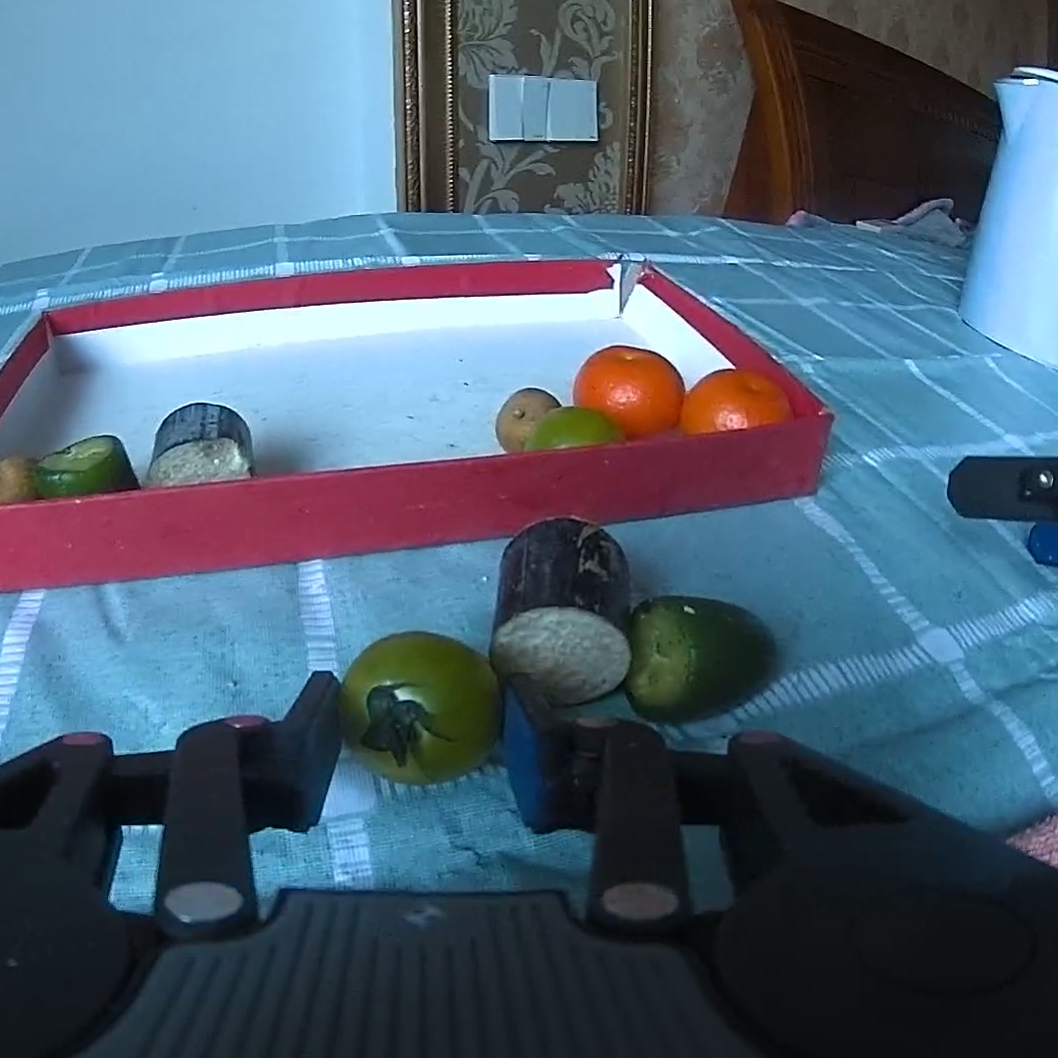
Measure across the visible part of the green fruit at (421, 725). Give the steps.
Real span ≈ 2.9 cm
Edge pixels: (421, 631), (421, 783)
Apparent span = 783 - 631 = 152 px
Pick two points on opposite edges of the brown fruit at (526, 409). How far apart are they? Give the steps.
Real span ≈ 2.5 cm
Edge pixels: (499, 443), (543, 391)
Apparent span = √((543 - 499)² + (443 - 391)²) = 68 px
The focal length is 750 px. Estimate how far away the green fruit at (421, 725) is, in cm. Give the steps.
Distance from the camera = focal length × real span / apparent span = 750 × 2.9 / 152 = 14.3 cm
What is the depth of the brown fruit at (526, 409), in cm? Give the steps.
Distance from the camera = focal length × real span / apparent span = 750 × 2.5 / 68 = 27.6 cm
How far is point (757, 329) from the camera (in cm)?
41.1
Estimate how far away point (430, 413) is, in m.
0.304
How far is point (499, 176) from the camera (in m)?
0.886
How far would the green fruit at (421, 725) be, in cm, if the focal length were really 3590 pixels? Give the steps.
Distance from the camera = focal length × real span / apparent span = 3590 × 2.9 / 152 = 68.5 cm
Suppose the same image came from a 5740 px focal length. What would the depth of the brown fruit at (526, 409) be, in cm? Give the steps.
Distance from the camera = focal length × real span / apparent span = 5740 × 2.5 / 68 = 211.0 cm
